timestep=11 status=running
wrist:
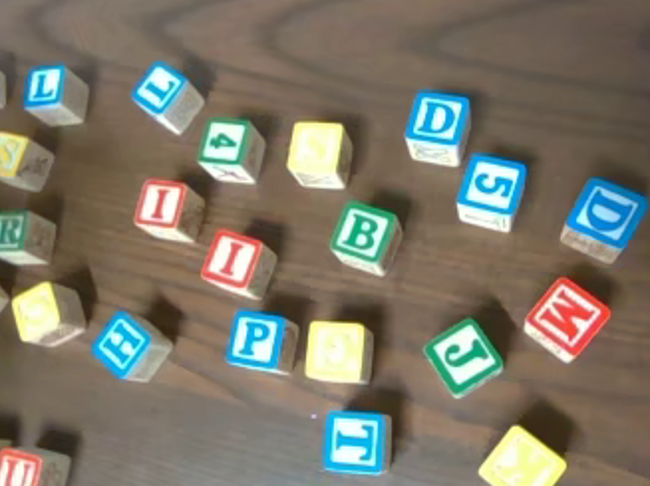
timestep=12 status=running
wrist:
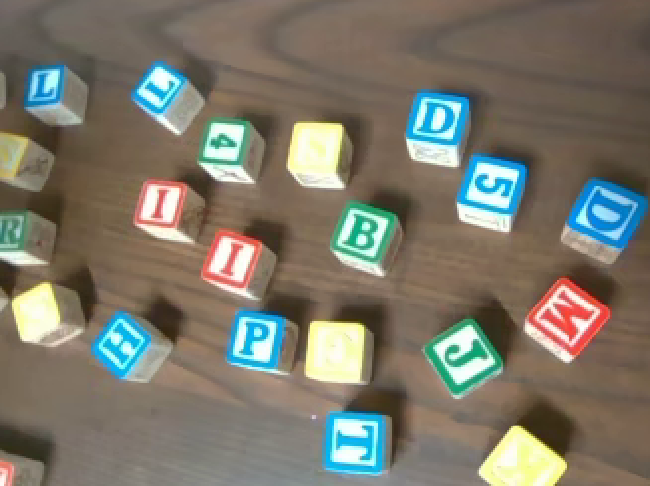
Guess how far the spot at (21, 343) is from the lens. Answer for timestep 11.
Approximately 0.428 m.
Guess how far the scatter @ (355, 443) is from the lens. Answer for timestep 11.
Approximately 0.327 m.
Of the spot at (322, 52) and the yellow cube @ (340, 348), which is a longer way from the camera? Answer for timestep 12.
The spot at (322, 52).
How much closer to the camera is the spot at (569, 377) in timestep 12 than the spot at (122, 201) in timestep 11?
0.101 m.
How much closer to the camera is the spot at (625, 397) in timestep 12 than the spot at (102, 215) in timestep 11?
0.111 m.
